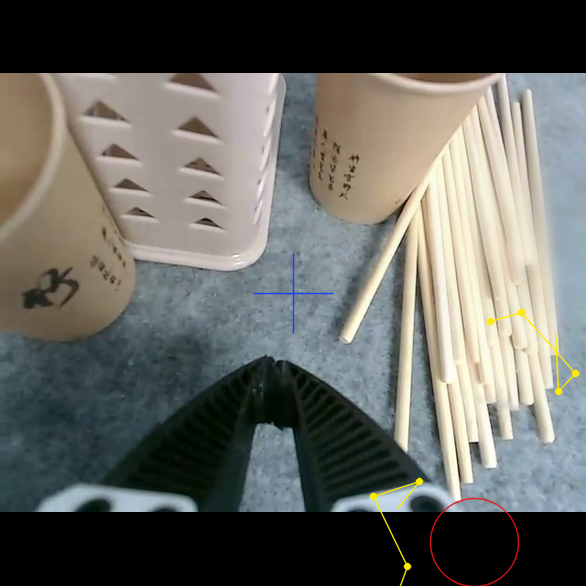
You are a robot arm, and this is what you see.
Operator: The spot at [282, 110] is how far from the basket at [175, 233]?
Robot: ~11.3 centimeters.
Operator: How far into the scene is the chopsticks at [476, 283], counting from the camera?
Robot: ~19.4 centimeters.
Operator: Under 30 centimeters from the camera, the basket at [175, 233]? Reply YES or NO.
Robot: YES.
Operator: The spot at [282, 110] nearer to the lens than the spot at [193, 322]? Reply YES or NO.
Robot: NO.
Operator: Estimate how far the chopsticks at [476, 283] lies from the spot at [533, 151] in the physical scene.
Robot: ~11.2 centimeters.
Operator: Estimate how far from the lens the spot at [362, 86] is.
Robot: ~13.5 centimeters.
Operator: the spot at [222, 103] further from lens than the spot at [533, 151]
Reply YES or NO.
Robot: NO.
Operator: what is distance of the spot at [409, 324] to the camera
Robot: ~18.1 centimeters.
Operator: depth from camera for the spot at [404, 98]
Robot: ~13.2 centimeters.
